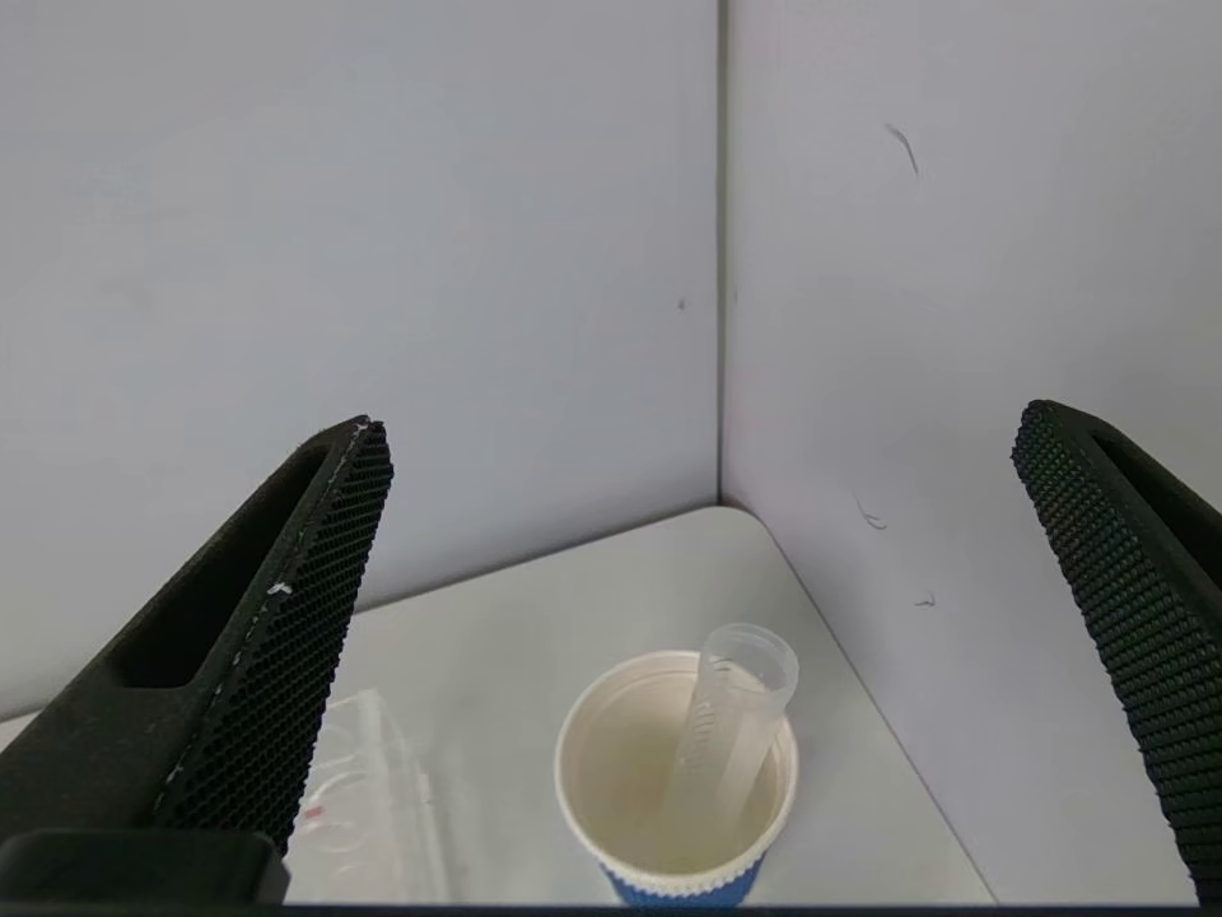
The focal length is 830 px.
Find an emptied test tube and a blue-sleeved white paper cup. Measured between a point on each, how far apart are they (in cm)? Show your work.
Emptied test tube: at (742, 683), depth ≈ 28.1 cm
Blue-sleeved white paper cup: at (624, 724), depth ≈ 28.1 cm
Offset across the image ≈ 4.2 cm
Depth offset = 28.1 − 28.1 = 0.0 cm
Distance = √(offset across the image² + depth offset²) = √(4.2² + 0.0²) = 4.2 cm
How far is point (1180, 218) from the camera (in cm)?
15.3
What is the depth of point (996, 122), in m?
0.19
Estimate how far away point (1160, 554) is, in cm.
9.2
